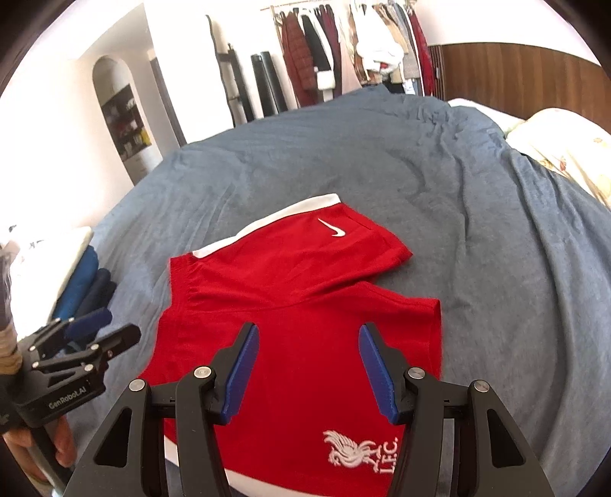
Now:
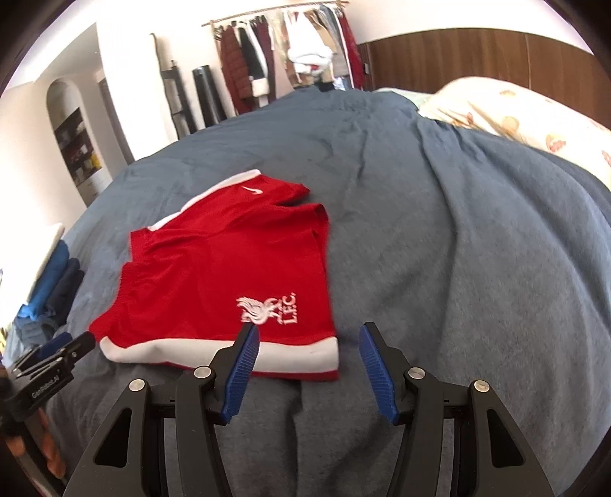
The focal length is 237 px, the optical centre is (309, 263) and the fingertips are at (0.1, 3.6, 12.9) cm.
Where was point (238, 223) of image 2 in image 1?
[321, 299]
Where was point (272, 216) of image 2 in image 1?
[373, 305]
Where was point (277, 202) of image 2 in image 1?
[372, 270]
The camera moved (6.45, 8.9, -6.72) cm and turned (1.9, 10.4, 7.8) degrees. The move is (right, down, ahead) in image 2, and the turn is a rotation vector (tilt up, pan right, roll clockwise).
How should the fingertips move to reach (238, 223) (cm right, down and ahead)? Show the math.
In image 1: (321, 299)
Lens distortion: small
Corrected for the turn = (321, 299) rotated by (-1.9, -10.4, -7.8) degrees = (283, 308)
Parallax in y = 308 - 223 = 85 px
Pixels from centre = 308 - 263 = 45 px
Depth = (focal length · move down - pixels from centre · move ahead) / parallax = (237 · 8.9 - 45 · (-6.72)) / 85 = (2109.3 - (-302.4)) / 85 = 2411.7 / 85 = 28.4 cm
Right of the camera ≈ -8.8 cm
Down from the camera ≈ -4.9 cm
Offset = (right, down, depth) - fingertips = (-8.8, -4.9, 28.4) - (0.1, 3.6, 12.9) = (-8.9, -8.5, 15.5) cm
Is that point where the fingertips would close? no
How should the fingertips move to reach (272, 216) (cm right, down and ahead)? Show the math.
In image 1: (373, 305)
Lens distortion: small
Corrected for the turn = (373, 305) rotated by (-1.9, -10.4, -7.8) degrees = (334, 306)
Parallax in y = 306 - 216 = 90 px
Pixels from centre = 306 - 263 = 43 px
Depth = (focal length · move down - pixels from centre · move ahead) / parallax = (237 · 8.9 - 43 · (-6.72)) / 90 = (2109.3 - (-288.96)) / 90 = 2398.26 / 90 = 26.6 cm
Right of the camera = (x - centre x) · depth / focal length = (272 - 309) · 26.6 / 237 = -4.2 cm
Down from the camera = (y - centre y) · depth / focal length = (216 - 263) · 26.6 / 237 = -5.3 cm
Offset = (right, down, depth) - fingertips = (-4.2, -5.3, 26.6) - (0.1, 3.6, 12.9) = (-4.3, -8.9, 13.7) cm
Is that point where the fingertips would close? no
